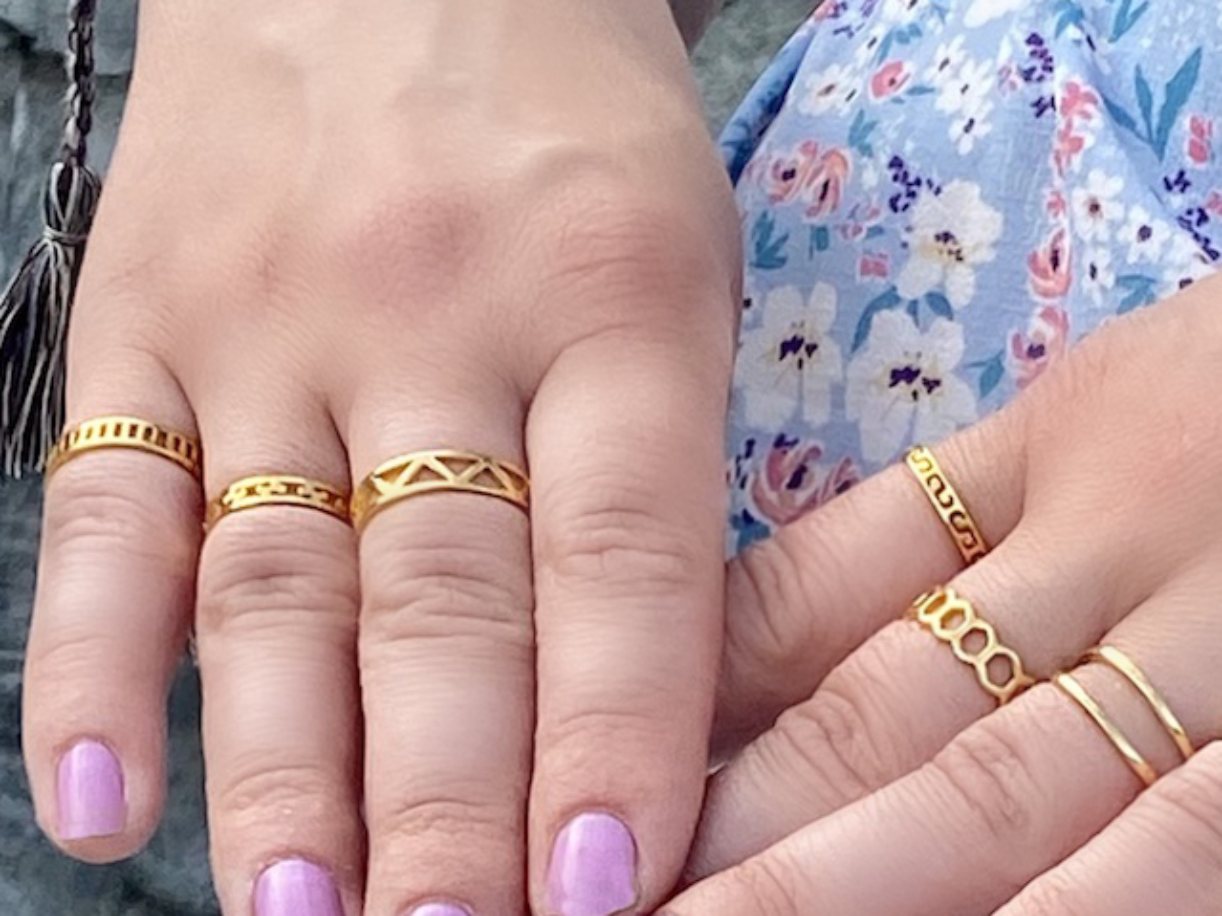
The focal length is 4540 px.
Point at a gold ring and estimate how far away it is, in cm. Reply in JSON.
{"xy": [436, 480], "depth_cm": 46.0}
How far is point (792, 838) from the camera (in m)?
0.43
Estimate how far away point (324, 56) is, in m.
0.49
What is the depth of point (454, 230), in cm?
47.6
